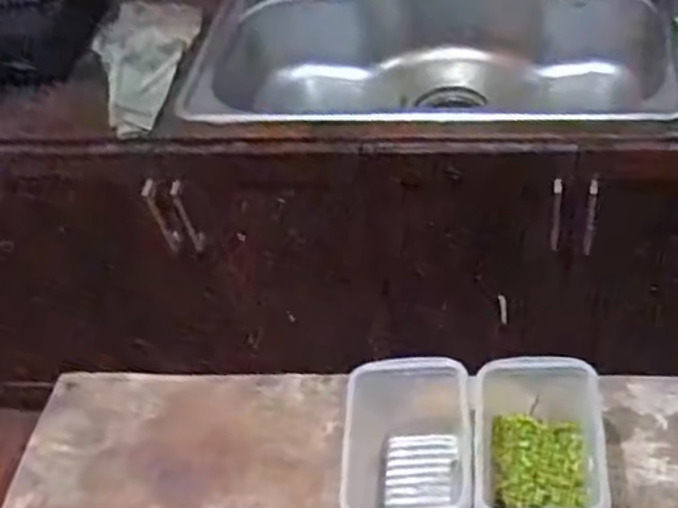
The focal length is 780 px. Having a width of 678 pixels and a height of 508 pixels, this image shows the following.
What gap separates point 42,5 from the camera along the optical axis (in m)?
1.852

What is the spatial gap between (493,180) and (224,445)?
0.678 metres

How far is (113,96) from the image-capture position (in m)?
1.496

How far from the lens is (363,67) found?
5.578 feet

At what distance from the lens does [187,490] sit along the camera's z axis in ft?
2.487

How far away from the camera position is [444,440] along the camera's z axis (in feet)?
2.389

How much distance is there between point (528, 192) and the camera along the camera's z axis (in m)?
1.251

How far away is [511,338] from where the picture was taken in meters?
1.315

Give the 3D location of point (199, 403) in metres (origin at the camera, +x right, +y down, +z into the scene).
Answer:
(-0.140, 0.157, 0.825)

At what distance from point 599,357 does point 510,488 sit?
2.301ft

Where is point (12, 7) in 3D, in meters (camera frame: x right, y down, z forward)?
(-0.660, -0.496, 1.870)

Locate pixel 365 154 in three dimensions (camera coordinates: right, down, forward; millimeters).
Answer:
(52, -156, 1326)

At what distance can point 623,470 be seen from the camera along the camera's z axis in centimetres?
67.2

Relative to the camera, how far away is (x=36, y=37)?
73.66 inches

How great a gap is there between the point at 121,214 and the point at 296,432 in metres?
0.857
